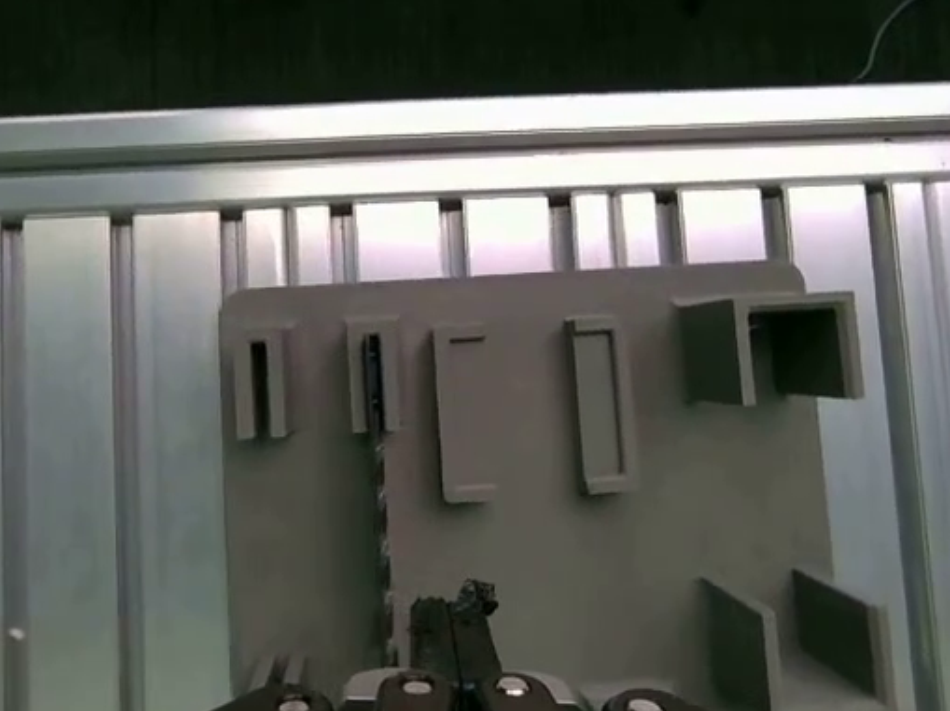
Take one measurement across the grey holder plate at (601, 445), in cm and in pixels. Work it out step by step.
Real span ~ 20.6 cm
Edges: (228, 525), (821, 493)
Apparent span = sqrt((821 - 228)**2 + (525 - 493)**2) = 594 px
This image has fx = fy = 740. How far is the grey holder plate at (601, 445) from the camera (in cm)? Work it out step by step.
Depth = focal length * real span / apparent span = 740 * 20.6 / 594 = 25.7 cm
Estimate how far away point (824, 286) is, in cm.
26.7
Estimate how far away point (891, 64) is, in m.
1.095
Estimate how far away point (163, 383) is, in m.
0.257
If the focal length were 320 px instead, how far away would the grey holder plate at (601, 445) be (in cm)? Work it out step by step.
Depth = focal length * real span / apparent span = 320 * 20.6 / 594 = 11.1 cm
